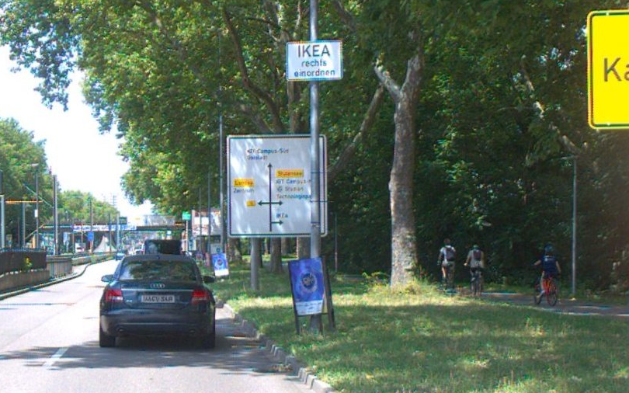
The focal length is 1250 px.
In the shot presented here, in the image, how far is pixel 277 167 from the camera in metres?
41.6

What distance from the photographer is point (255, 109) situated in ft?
180

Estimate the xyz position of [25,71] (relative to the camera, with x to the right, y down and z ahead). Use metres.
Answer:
(-11.62, -4.84, 49.77)

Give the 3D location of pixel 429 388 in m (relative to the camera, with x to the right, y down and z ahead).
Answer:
(1.17, 1.89, 13.06)

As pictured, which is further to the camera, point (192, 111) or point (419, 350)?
point (192, 111)

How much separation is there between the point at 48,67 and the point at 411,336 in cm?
3311

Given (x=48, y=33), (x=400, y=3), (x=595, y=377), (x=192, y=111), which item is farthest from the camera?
(x=192, y=111)

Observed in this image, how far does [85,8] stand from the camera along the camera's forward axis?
39.3 m

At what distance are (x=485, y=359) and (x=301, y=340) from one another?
15.5 ft

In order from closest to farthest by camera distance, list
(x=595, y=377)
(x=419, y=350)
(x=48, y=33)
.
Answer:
(x=595, y=377) → (x=419, y=350) → (x=48, y=33)

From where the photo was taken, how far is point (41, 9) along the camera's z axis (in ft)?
157

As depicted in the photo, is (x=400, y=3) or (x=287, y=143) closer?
(x=400, y=3)

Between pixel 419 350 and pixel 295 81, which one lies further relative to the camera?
pixel 295 81

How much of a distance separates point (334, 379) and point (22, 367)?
4.80 metres

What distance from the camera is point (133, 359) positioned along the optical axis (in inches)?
725

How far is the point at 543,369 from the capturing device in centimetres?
1491

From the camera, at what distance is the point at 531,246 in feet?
208

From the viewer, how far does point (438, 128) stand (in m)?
62.3

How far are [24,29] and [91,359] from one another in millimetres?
33239

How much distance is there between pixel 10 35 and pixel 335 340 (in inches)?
1308

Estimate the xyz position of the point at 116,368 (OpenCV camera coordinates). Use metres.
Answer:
(-2.73, 2.26, 17.06)

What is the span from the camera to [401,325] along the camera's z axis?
22456 millimetres

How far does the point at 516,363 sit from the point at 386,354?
2071 millimetres
